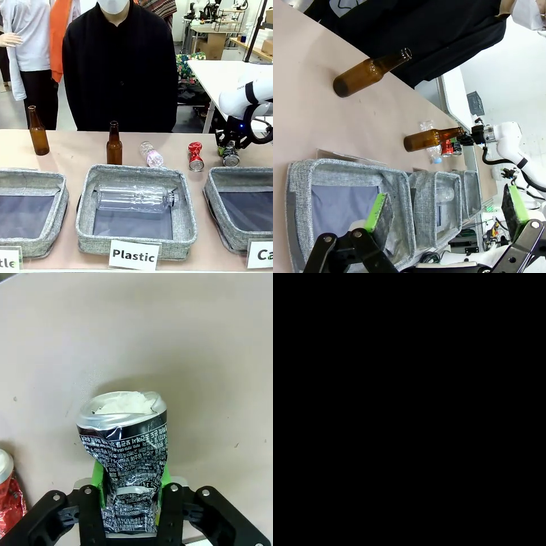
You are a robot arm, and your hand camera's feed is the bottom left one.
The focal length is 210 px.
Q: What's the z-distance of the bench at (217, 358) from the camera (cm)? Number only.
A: 14.6
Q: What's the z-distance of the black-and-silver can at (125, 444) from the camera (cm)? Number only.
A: 10.7
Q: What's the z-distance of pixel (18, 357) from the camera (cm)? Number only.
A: 13.9
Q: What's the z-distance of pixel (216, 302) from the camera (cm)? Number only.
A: 13.1
